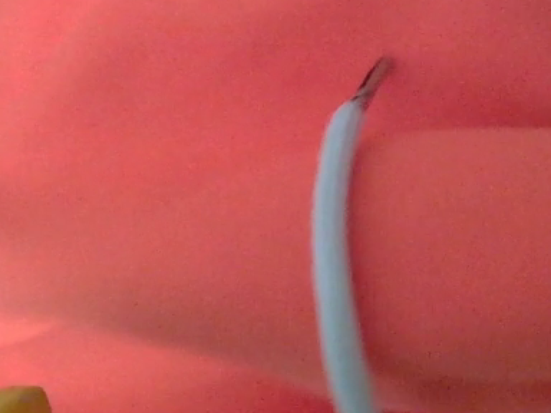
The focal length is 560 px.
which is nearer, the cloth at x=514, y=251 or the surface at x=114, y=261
the cloth at x=514, y=251

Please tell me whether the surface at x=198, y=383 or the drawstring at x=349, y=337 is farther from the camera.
the surface at x=198, y=383

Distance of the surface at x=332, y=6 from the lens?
around 122 mm

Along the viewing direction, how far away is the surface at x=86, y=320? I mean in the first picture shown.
around 128 mm

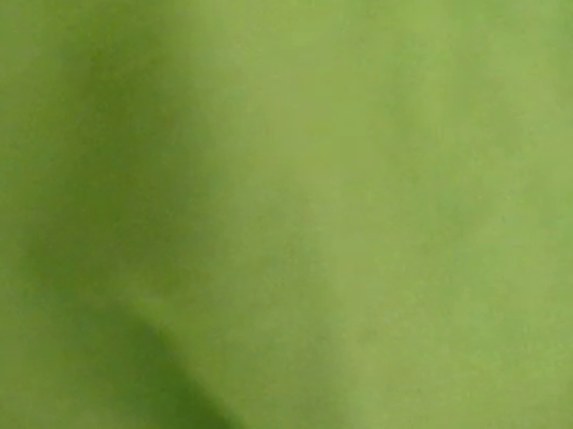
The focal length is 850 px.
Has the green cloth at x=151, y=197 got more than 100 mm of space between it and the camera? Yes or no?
yes

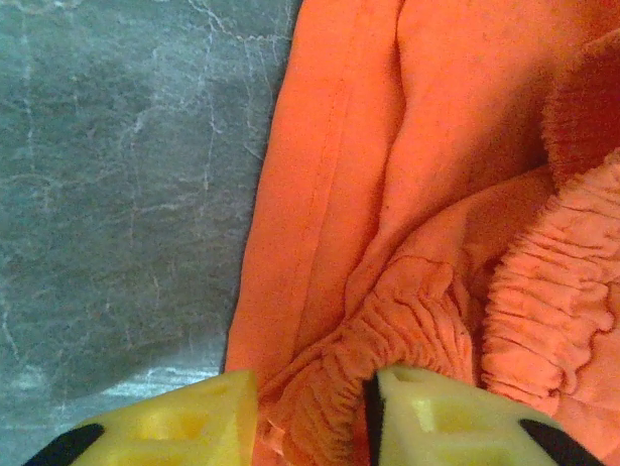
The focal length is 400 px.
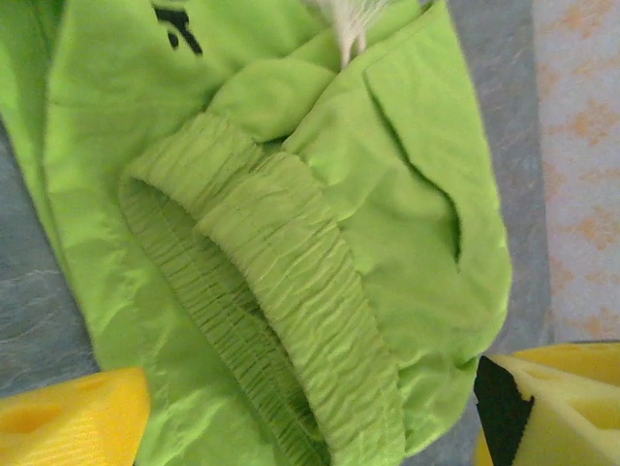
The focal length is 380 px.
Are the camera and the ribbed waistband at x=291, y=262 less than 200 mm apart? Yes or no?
yes

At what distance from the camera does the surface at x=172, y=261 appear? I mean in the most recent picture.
around 162 mm

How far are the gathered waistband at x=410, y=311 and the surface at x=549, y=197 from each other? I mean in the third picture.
around 51 mm

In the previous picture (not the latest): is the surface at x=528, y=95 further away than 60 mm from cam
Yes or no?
yes

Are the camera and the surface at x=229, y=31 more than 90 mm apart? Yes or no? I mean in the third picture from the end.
yes

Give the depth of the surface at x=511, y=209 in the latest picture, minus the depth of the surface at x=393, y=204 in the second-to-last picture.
314 mm

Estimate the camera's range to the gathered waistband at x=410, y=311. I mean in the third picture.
around 95 mm

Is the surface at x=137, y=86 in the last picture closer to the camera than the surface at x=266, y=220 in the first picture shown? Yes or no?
no

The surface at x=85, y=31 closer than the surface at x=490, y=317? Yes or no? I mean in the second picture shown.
yes

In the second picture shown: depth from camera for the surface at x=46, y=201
around 131 mm

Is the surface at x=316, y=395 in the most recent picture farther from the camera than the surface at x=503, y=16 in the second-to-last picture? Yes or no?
yes

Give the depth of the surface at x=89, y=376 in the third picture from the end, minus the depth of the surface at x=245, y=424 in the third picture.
60 mm

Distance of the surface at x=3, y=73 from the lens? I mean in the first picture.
around 206 mm

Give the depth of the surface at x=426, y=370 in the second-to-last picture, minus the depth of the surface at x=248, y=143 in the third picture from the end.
-69 mm

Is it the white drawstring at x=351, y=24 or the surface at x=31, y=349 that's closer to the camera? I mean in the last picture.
the surface at x=31, y=349

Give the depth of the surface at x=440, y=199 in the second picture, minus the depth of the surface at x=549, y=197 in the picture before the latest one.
110 mm

